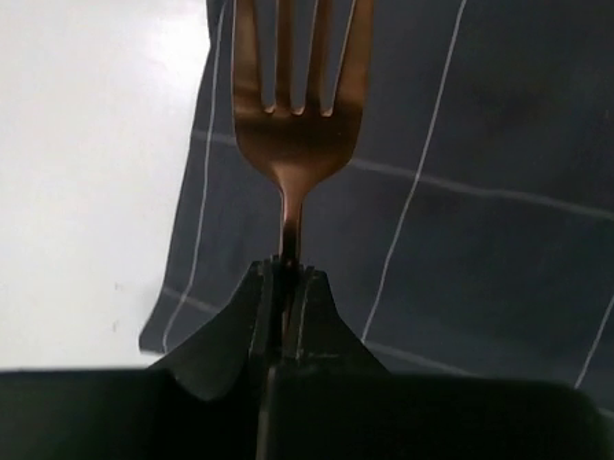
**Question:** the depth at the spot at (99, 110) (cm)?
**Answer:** 26.9

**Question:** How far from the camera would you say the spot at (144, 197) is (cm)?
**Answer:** 27.7

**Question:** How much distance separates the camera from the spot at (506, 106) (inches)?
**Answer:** 8.5

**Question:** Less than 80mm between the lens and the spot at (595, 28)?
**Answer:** nope

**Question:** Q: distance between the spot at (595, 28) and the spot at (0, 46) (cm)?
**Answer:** 27.6

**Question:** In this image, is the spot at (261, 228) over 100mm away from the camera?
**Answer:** yep

